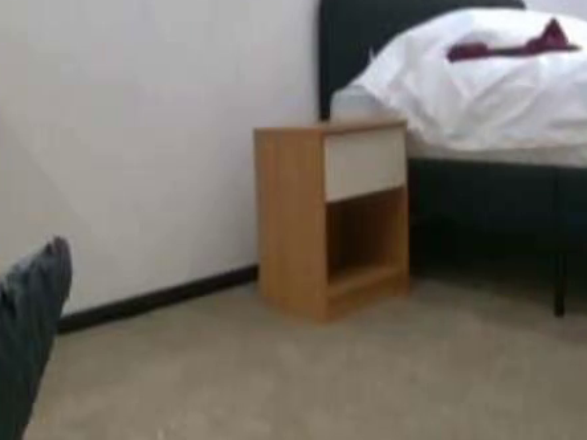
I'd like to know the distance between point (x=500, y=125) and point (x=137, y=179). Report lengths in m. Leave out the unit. 1.15
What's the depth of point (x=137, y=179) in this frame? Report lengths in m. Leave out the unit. 2.12
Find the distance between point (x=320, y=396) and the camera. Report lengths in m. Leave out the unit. 1.48
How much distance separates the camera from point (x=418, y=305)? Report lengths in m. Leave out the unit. 2.06
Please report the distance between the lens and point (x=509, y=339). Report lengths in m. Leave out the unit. 1.72
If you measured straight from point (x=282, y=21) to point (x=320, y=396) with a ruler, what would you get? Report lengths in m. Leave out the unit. 1.31
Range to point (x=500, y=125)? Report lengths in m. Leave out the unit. 1.96
